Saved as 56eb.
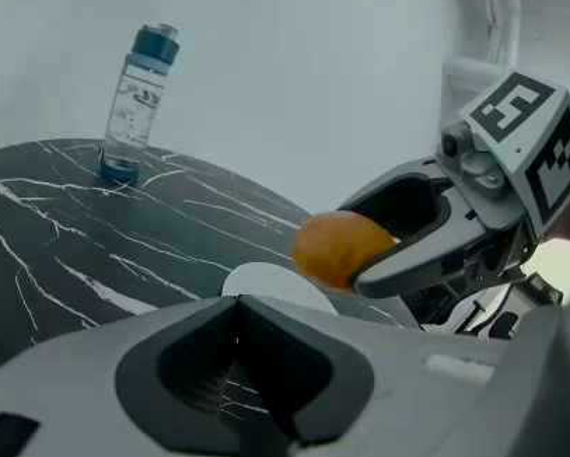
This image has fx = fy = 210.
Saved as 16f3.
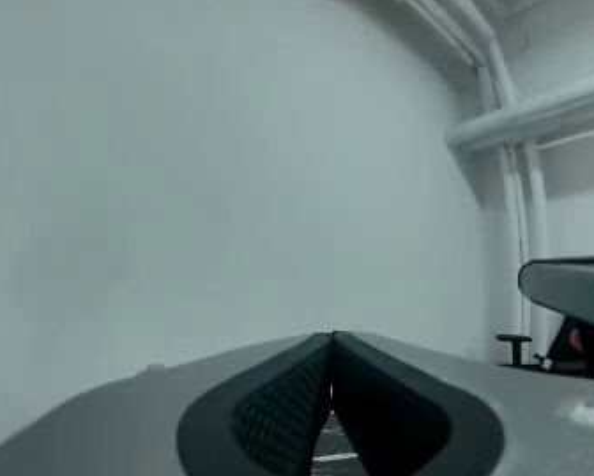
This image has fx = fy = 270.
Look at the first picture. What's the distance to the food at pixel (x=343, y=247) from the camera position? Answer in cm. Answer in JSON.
{"result_cm": 15.8}
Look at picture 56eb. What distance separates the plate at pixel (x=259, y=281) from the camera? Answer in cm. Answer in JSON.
{"result_cm": 25.4}
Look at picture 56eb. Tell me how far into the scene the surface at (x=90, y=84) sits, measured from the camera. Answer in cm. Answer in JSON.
{"result_cm": 34.1}
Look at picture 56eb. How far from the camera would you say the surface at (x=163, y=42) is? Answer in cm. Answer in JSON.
{"result_cm": 19.2}
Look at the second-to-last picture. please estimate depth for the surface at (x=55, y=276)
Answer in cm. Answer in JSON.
{"result_cm": 11.4}
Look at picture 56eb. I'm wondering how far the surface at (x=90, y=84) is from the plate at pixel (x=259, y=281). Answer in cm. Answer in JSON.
{"result_cm": 68.0}
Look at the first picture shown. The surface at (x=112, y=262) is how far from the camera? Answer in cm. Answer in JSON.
{"result_cm": 16.5}
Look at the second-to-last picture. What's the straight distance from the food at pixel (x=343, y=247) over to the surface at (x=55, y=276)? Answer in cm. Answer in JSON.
{"result_cm": 23.4}
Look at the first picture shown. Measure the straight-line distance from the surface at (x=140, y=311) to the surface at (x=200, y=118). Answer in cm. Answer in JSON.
{"result_cm": 64.5}
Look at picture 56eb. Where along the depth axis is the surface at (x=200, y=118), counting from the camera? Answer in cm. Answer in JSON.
{"result_cm": 59.7}
